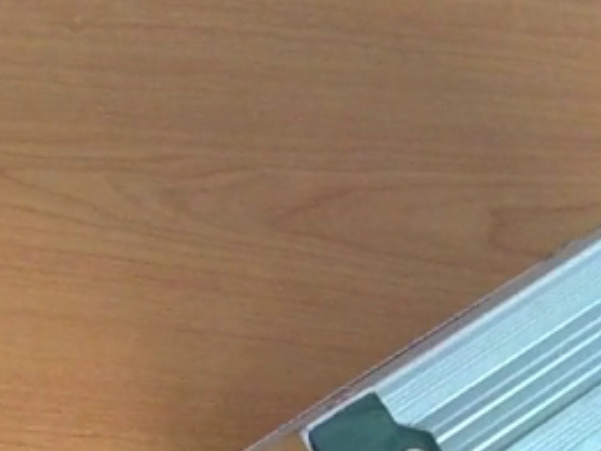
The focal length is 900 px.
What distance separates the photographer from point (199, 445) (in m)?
0.38

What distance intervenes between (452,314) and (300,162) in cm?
10.7

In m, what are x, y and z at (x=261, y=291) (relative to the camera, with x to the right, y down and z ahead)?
(-0.019, 0.031, 0.423)

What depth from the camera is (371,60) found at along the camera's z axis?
0.50 metres

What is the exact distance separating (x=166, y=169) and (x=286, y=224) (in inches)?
2.58

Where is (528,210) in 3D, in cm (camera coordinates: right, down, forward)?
(11.2, -0.6, 46.5)

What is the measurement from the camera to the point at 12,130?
44.8cm

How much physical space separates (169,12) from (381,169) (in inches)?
5.65

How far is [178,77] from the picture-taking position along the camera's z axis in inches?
18.81

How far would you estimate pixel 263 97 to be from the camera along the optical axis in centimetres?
47.8

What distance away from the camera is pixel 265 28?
50.1 centimetres

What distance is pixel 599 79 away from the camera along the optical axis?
513 millimetres

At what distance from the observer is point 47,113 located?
45.6 cm

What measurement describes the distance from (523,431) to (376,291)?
0.922 feet

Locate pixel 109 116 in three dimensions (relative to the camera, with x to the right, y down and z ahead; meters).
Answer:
(-0.097, -0.055, 0.460)

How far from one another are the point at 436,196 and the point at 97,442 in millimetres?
206

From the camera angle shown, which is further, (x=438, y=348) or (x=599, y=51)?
(x=599, y=51)

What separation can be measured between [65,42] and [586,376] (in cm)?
38.6

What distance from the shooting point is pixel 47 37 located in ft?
1.57
